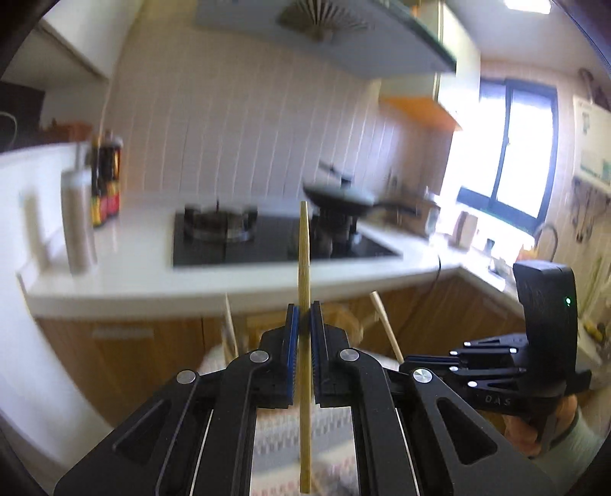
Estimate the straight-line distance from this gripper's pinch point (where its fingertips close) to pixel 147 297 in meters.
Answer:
0.335

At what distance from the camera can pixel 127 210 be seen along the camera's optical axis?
0.666 metres

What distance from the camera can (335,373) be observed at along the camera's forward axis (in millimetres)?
74

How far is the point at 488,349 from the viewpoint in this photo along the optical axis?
0.152 meters

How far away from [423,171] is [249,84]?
1.203 metres

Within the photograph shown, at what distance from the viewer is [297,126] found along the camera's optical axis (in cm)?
90.7

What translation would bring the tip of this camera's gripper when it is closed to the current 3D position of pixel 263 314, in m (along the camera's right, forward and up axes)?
(-0.085, 0.331, -0.090)

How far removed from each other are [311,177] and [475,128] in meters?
1.204

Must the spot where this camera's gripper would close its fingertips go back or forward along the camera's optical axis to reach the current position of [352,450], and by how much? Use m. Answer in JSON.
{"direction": "forward", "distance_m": 0.126}

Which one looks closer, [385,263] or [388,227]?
[385,263]

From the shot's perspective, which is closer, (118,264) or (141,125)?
(118,264)

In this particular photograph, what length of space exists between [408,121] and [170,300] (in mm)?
1470

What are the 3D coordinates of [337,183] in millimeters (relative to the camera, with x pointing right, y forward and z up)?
(160, 1122, 346)

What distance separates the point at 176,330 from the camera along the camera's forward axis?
1.298ft

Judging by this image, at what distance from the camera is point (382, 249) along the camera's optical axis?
81.0cm

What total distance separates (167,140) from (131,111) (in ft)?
0.666

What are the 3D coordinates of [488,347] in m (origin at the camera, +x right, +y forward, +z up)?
(0.172, 0.157, -0.089)

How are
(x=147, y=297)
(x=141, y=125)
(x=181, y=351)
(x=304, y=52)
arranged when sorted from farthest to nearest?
(x=304, y=52), (x=141, y=125), (x=181, y=351), (x=147, y=297)

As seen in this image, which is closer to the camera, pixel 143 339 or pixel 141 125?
pixel 143 339

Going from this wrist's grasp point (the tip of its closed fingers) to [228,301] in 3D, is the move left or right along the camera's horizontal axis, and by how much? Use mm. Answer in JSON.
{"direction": "left", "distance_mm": 139}

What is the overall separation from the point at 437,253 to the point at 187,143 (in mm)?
1145

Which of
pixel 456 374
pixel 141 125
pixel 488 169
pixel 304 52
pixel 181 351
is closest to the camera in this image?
pixel 456 374

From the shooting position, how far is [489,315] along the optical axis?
2.531 feet

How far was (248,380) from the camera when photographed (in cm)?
6.4

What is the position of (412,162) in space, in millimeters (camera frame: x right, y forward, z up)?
(691, 1318, 582)

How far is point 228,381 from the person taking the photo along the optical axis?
6.3cm

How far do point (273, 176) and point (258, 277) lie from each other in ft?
2.039
